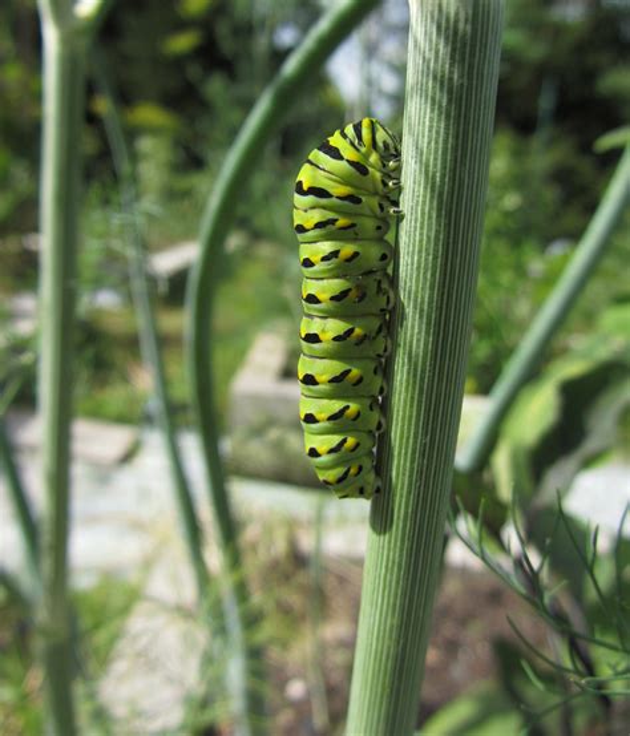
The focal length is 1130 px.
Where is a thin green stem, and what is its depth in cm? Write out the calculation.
Location: (60, 352)
Edge pixels: (55, 730), (60, 33)
Size in pixels = sqrt((60 - 55)^2 + (730 - 33)^2) = 697 px
True size ≈ 14.0 cm
Depth = focal length * true size / size in pixels = 1130 * 14.0 / 697 = 22.7 cm
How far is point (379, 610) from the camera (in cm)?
14.5
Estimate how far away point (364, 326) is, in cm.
16.9
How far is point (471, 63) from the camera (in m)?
0.129
